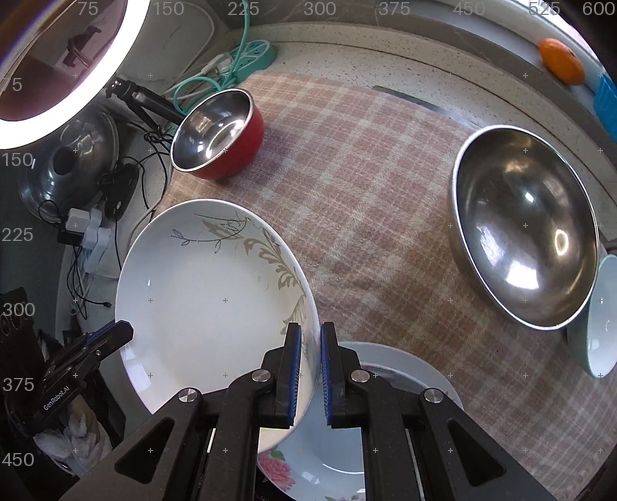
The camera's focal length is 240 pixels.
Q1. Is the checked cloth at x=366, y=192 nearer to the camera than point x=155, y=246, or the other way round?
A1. Of the two, point x=155, y=246 and the checked cloth at x=366, y=192, the one nearest the camera is point x=155, y=246.

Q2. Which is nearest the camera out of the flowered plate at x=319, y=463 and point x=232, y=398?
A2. Of the flowered plate at x=319, y=463 and point x=232, y=398, the lower depth value goes to point x=232, y=398.

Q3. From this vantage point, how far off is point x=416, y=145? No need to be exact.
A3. The depth at point x=416, y=145 is 194 millimetres.

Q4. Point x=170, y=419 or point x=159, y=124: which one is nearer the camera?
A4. In this photo, of point x=170, y=419 and point x=159, y=124, the one closer to the camera is point x=170, y=419.

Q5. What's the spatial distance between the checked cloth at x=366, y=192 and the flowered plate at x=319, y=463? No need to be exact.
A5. The distance separating the checked cloth at x=366, y=192 and the flowered plate at x=319, y=463 is roughly 264 millimetres.

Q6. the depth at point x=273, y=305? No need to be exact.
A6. From where the picture was taken, point x=273, y=305 is about 145 millimetres away.

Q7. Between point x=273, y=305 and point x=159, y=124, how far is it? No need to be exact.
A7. In the real scene, point x=159, y=124 and point x=273, y=305 are separated by 469 millimetres, point to point.

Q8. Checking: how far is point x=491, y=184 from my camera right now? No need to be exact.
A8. The z-distance from the camera to point x=491, y=184 is 135 millimetres.

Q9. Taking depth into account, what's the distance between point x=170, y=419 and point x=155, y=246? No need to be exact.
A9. Taking depth into account, point x=170, y=419 and point x=155, y=246 are 148 millimetres apart.

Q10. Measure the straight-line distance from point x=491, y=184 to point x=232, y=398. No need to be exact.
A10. Straight-line distance, point x=491, y=184 to point x=232, y=398: 207 millimetres.

